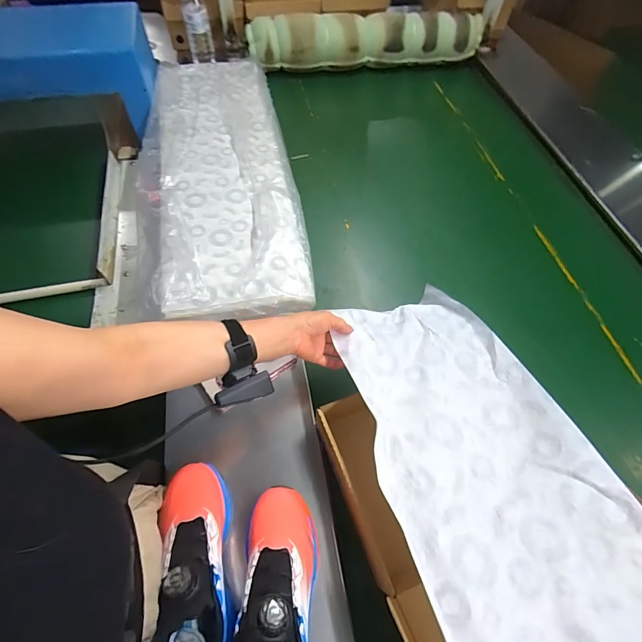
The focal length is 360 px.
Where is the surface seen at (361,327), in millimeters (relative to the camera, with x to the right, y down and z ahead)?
(64, 11, 569)

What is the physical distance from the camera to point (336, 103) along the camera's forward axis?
123.2 centimetres

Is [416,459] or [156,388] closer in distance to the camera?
[156,388]

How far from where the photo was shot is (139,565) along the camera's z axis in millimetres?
350

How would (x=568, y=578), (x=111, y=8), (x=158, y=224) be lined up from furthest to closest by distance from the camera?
(x=111, y=8) → (x=158, y=224) → (x=568, y=578)

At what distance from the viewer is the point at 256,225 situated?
75.7 centimetres

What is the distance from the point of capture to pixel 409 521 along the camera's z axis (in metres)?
0.41

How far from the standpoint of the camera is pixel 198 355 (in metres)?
0.41

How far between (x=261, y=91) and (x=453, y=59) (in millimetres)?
733

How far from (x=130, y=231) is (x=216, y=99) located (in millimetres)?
461

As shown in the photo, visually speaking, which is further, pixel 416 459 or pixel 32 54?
pixel 32 54

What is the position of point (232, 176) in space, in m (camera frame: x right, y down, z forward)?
(-0.208, -0.341, 0.851)

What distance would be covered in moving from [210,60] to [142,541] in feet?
4.22

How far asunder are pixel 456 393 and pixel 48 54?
1.17 m

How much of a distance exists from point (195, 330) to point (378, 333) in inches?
11.38

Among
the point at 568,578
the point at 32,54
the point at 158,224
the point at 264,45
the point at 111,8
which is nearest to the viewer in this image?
the point at 568,578

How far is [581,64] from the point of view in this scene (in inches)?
65.02

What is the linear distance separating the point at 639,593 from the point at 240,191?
0.88m

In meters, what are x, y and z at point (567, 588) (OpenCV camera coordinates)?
(0.249, 0.271, 0.369)

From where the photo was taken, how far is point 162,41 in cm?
134.0

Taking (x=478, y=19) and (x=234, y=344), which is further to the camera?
(x=478, y=19)

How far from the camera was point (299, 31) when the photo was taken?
1164 mm

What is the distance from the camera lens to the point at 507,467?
457mm
